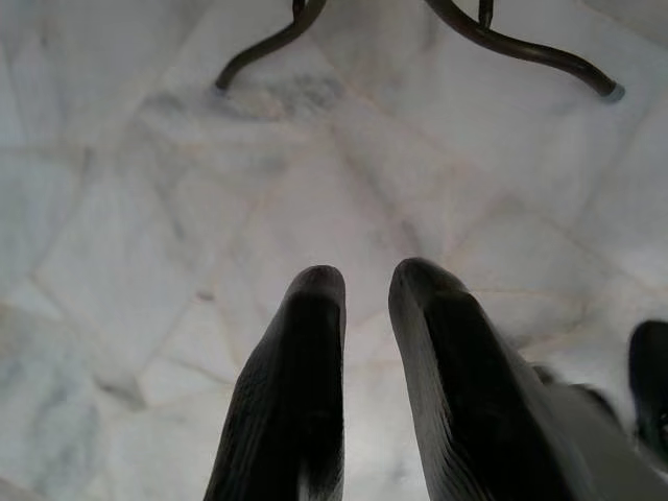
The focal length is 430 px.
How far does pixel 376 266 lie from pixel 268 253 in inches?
7.46

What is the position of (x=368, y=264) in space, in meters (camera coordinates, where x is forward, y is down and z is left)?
(0.691, 0.024, -0.052)

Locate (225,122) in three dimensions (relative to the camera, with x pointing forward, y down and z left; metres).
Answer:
(0.797, -0.241, 0.209)

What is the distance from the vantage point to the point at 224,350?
29.38 inches

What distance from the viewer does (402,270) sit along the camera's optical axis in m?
0.09

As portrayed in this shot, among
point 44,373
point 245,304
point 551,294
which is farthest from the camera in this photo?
point 44,373

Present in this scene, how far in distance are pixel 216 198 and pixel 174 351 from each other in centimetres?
29.2

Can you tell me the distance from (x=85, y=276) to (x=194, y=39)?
52.2 centimetres

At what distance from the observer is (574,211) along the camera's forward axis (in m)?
0.63

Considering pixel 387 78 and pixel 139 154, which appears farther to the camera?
pixel 139 154

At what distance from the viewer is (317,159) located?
0.72 meters

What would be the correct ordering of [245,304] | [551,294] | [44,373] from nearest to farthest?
[551,294]
[245,304]
[44,373]

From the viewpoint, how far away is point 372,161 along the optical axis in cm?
70.1

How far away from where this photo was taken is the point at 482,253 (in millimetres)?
650

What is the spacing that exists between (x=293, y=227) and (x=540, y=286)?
1.316 ft

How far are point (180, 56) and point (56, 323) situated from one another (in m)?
0.59

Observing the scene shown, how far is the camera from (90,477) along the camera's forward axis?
0.82 m

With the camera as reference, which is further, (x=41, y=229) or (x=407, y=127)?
(x=41, y=229)

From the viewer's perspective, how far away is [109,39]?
0.87 metres

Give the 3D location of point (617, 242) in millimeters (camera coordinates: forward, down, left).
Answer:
(611, -11, -408)

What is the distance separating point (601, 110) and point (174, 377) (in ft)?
2.75

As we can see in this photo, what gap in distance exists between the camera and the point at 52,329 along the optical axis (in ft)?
2.81

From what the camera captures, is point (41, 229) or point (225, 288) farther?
point (41, 229)
